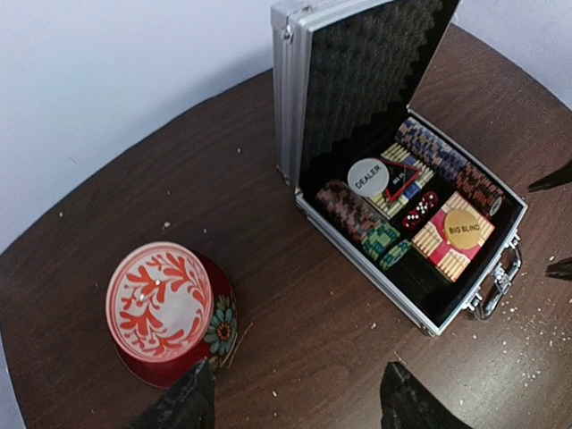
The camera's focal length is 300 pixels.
The distance from the camera to pixel (x=464, y=180) is 31.1 centimeters.
The distance from the camera to the bowl at pixel (x=165, y=304) is 29.2 centimeters.
Looking through the camera, the case at pixel (x=366, y=265) is about 28.7 centimeters away.
The straight-line distance between pixel (x=205, y=111) and pixel (x=85, y=264) is 29.4 centimeters.
Pixel (x=259, y=182) sits 37.4 centimeters from the camera.
Of pixel (x=85, y=264) and pixel (x=69, y=356), the shallower in depth is pixel (x=69, y=356).
The Euclidean distance from the bowl at pixel (x=165, y=304) to the case at pixel (x=366, y=265) measures 21.2 centimeters.
Looking through the camera, pixel (x=205, y=111) is about 44.3 centimeters away.
